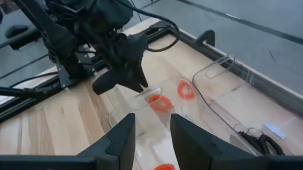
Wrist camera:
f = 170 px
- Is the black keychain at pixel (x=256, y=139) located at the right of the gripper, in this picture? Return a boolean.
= True
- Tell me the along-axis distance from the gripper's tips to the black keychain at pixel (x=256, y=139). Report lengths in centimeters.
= 16.6
